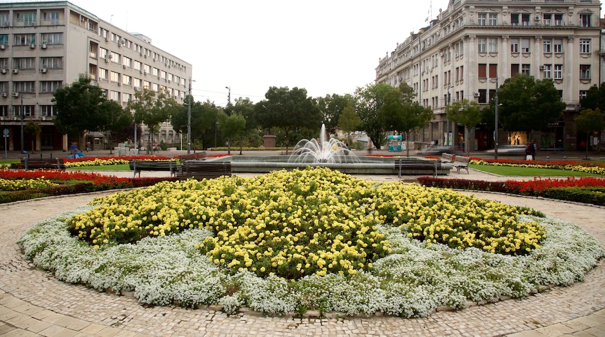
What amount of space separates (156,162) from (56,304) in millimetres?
15318

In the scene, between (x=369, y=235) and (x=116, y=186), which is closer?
(x=369, y=235)

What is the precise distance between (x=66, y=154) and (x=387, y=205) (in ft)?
161

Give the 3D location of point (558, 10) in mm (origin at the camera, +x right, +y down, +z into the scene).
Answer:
(31202, -19231, 54656)

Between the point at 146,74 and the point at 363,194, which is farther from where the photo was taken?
the point at 146,74

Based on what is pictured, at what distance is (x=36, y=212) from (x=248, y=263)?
817 centimetres

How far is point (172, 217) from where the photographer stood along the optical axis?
8133mm

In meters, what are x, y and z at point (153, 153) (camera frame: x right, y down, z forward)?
(-15.92, -1.59, 48.09)

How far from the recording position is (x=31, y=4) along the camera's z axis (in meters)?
56.2

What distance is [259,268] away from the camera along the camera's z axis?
6188 mm

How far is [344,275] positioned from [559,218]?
731 cm

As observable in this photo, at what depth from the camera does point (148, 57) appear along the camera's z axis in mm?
78188

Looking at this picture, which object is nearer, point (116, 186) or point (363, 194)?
point (363, 194)

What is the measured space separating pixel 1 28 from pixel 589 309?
69.4 m

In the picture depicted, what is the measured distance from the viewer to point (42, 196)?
14016 millimetres

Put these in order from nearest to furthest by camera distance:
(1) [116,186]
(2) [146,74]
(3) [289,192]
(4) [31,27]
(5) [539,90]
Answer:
(3) [289,192]
(1) [116,186]
(5) [539,90]
(4) [31,27]
(2) [146,74]

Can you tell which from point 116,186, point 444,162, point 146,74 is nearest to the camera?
point 116,186

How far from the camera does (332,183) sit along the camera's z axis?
37.9 ft

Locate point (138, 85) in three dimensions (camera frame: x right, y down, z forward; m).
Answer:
(-27.18, -13.81, 74.25)

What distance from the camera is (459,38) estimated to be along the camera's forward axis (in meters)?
56.5

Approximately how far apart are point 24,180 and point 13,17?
175ft

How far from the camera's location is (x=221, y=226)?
8.02m

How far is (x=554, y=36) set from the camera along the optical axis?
180 feet
